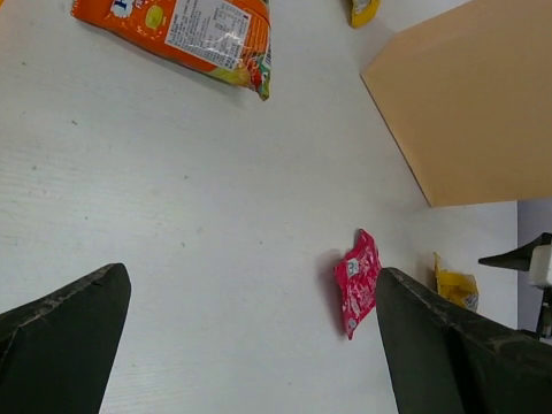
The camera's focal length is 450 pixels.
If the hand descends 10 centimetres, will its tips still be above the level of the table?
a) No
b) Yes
b) Yes
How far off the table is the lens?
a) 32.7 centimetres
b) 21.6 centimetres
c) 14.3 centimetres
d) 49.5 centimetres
a) 32.7 centimetres
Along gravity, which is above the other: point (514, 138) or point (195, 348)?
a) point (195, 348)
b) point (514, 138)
b) point (514, 138)
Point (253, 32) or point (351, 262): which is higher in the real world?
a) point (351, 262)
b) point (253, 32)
b) point (253, 32)
